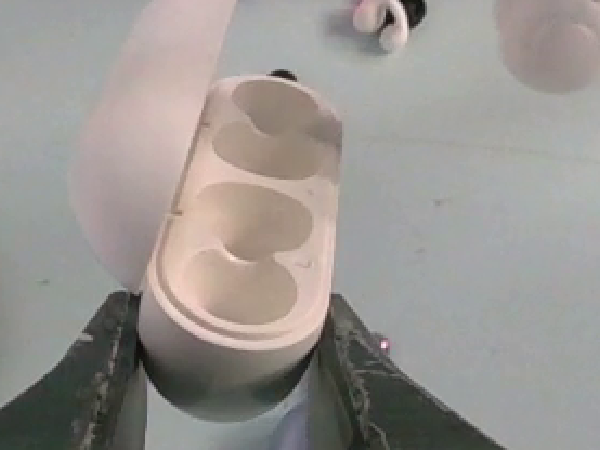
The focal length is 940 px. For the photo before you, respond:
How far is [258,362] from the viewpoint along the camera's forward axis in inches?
4.56

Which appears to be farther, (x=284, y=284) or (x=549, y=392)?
(x=549, y=392)

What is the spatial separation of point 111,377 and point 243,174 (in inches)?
1.57

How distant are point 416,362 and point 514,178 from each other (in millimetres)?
98

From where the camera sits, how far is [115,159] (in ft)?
0.364

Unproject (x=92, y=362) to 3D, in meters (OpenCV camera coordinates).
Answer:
(-0.026, 0.017, 0.114)

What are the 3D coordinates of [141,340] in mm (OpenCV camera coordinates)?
(-21, 15, 123)

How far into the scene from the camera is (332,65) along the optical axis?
1.414 ft

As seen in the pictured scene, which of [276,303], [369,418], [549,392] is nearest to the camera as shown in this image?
[369,418]

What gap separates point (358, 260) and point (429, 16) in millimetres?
136

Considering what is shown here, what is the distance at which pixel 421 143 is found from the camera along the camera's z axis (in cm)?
41.6

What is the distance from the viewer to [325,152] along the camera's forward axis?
14.4 centimetres

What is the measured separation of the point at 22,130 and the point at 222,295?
1.001ft

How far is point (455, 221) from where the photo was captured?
0.400 m

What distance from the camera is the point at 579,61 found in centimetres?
12.9

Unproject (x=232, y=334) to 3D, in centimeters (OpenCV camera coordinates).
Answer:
(-0.8, 1.3, 11.5)

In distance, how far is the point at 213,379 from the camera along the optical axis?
0.385 ft

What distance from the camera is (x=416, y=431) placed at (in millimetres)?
94

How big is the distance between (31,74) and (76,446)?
1.158 feet

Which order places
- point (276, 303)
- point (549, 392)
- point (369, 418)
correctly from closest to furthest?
point (369, 418) < point (276, 303) < point (549, 392)

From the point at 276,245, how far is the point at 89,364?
3.3 centimetres
